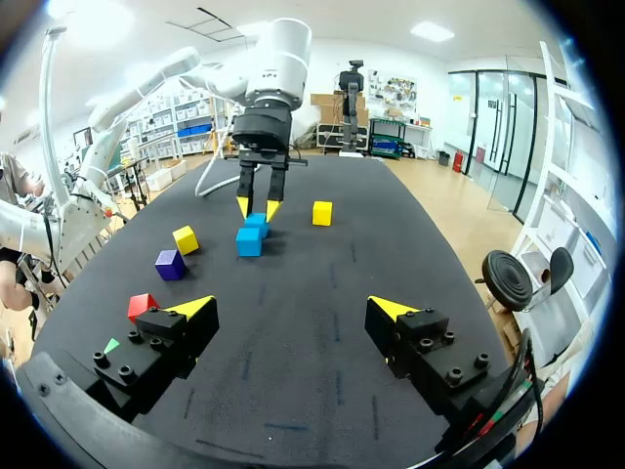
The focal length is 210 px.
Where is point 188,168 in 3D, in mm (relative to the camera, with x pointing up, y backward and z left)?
(1074, -3296, 2018)

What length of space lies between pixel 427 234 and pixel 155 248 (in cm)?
47.6

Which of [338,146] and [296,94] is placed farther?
[338,146]

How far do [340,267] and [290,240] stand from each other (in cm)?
8.9

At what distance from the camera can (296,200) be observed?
0.427 metres

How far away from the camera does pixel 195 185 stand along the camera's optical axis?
0.527 metres

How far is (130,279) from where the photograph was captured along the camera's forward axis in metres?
0.229

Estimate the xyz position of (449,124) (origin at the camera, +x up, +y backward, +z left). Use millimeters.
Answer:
(2393, -3417, -3504)

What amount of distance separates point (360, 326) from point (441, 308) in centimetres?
10.9

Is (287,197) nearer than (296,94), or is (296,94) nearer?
(296,94)

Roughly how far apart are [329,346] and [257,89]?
13.68 inches

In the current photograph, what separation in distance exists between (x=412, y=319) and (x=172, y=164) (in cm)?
382.4

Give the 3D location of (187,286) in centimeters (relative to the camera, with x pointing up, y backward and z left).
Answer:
(-7.7, -23.2, 14.4)

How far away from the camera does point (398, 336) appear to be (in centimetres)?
6.8

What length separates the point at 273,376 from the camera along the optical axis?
147 mm

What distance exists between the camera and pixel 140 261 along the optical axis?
0.265 metres

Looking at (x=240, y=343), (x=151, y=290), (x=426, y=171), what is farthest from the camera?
(x=426, y=171)

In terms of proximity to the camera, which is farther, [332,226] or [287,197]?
[287,197]

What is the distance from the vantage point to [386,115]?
374.5 cm

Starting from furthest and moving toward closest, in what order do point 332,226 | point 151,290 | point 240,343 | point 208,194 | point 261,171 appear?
point 261,171
point 208,194
point 332,226
point 151,290
point 240,343

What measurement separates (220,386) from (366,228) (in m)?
0.309

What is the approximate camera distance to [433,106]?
3.373 metres

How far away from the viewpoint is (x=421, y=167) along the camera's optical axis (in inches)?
128.33
